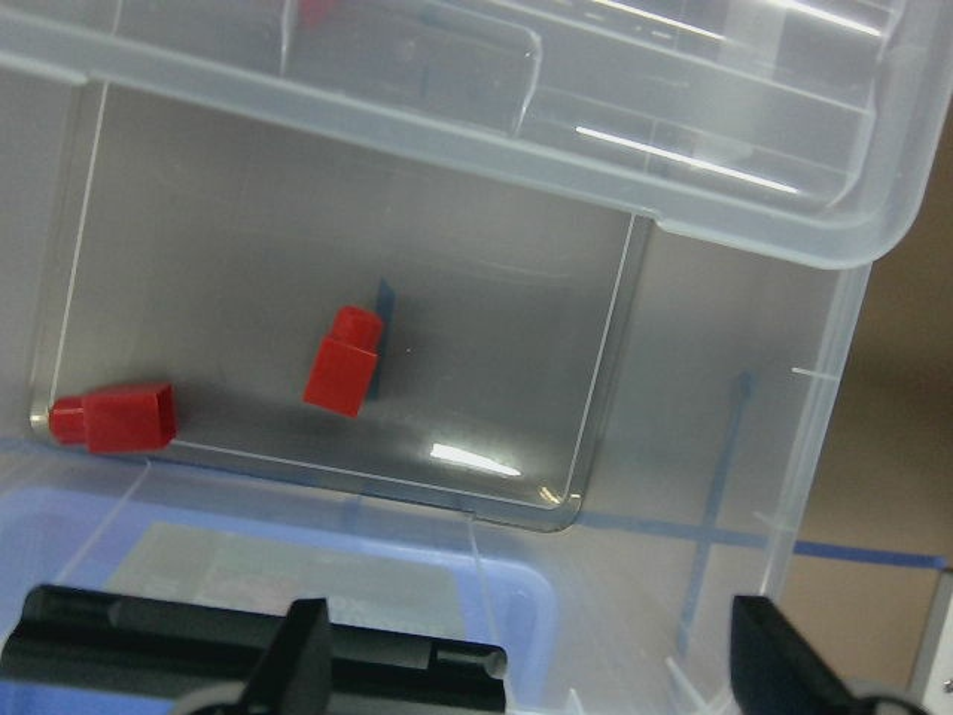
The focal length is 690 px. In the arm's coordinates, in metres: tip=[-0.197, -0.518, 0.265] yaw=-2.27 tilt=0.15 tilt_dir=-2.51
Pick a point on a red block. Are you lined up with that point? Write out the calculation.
Red block: at (346, 361)
Going straight down, the gripper lands at: (437, 397)
Gap right in the picture ≈ -0.051 m
Gap up in the picture ≈ 0.029 m
Picture right, in the arm's axes = (cos(yaw), sin(yaw)) = (cos(-2.27), sin(-2.27)) = (-0.644, -0.765)
Picture up, in the arm's axes = (-sin(yaw), cos(yaw)) = (0.765, -0.644)
Move = gap right × picture right + gap up × picture up = -0.051 × (-0.644, -0.765) + 0.029 × (0.765, -0.644) = (0.055, 0.020) m
Goal = tip + move = (-0.197, -0.518) + (0.055, 0.020) = (-0.142, -0.498) m
Length of the move = √(0.055² + 0.020²) = 0.059 m
Lined up (within 0.02 m)? 0.059 ≥ 0.02, so no
